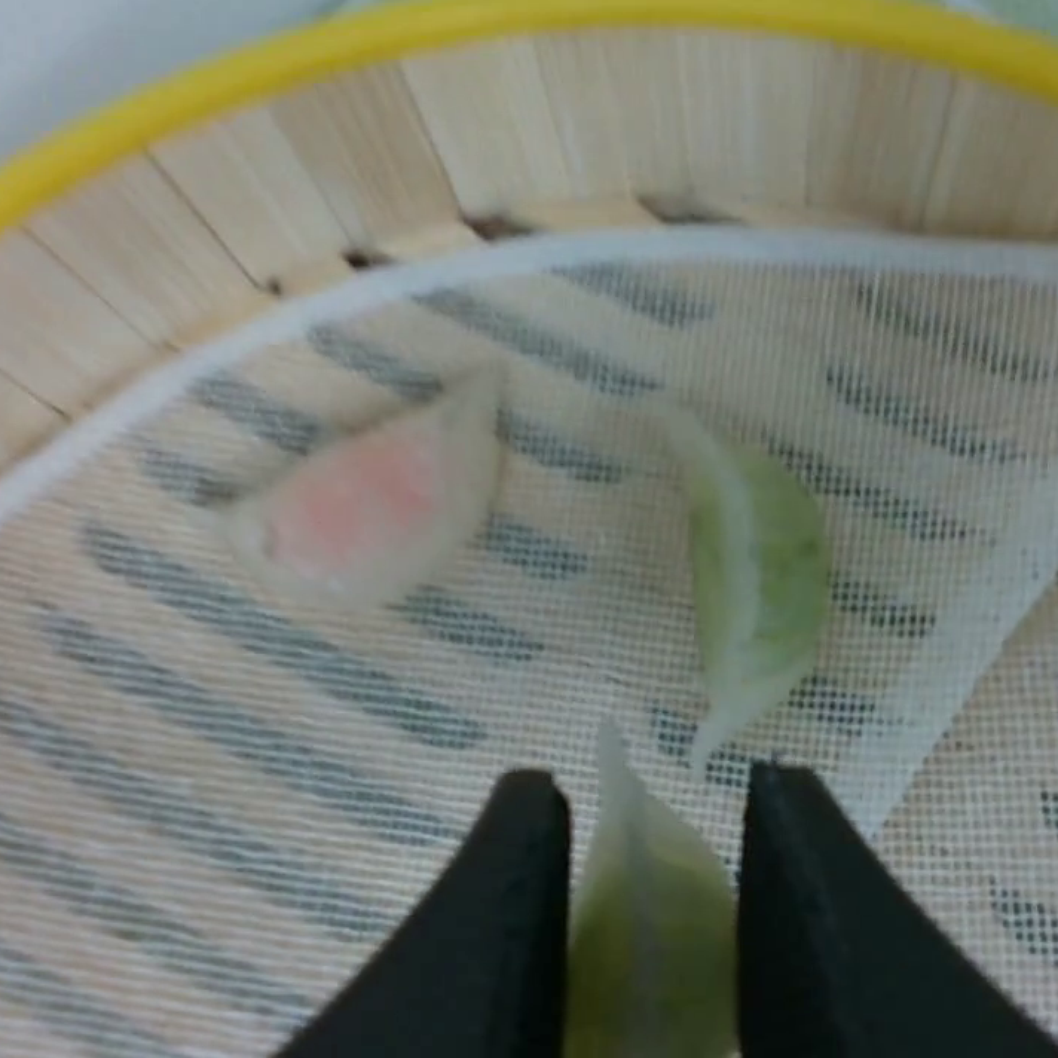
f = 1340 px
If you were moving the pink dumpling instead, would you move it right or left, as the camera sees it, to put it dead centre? Right.
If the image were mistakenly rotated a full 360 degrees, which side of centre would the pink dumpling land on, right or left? Left.
